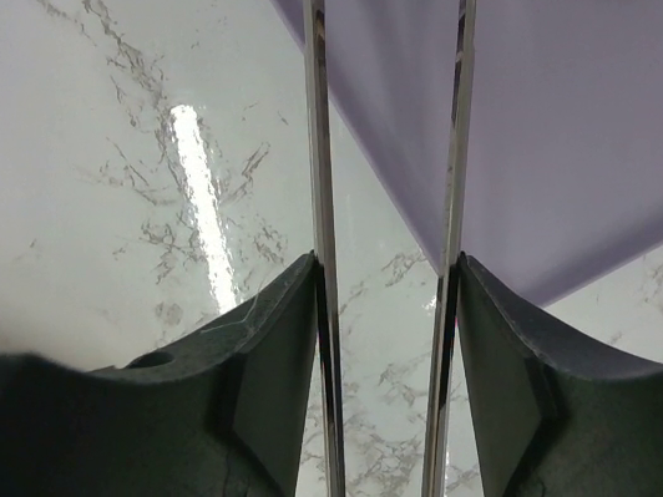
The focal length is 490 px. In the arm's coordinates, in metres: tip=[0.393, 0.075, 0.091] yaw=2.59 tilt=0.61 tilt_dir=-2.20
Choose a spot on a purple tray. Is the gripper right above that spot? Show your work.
Purple tray: at (595, 123)
Where the gripper would land: (378, 200)
Error right in the image ≈ 0.097 m
Error up in the image ≈ 0.035 m
Image right, in the arm's axes = (cos(yaw), sin(yaw)) = (cos(2.59), sin(2.59)) = (-0.852, 0.524)
Image up, in the arm's axes = (-sin(yaw), cos(yaw)) = (-0.524, -0.852)
Move = error right * image right + error up * image up = 0.097 * (-0.852, 0.524) + 0.035 * (-0.524, -0.852) = (-0.101, 0.021) m
New position = tip + move = (0.393, 0.075) + (-0.101, 0.021) = (0.292, 0.096) m
Distance to move = sqrt((-0.101)^2 + 0.021^2) = 0.103 m
Lined up (within 0.02 m)? 0.103 >= 0.02, so no
